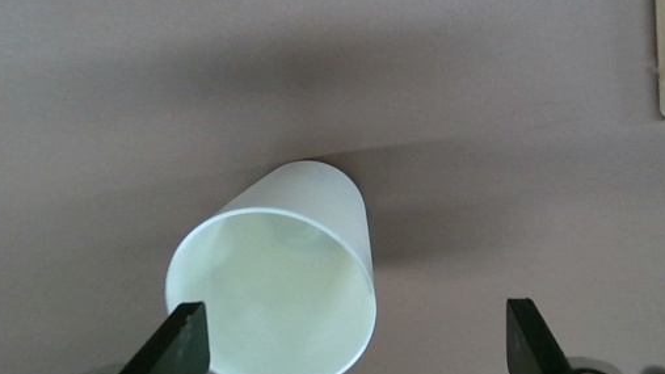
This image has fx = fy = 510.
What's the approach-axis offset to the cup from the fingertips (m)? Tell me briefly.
Approx. 0.060 m.
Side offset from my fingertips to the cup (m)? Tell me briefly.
Something like 0.047 m left.
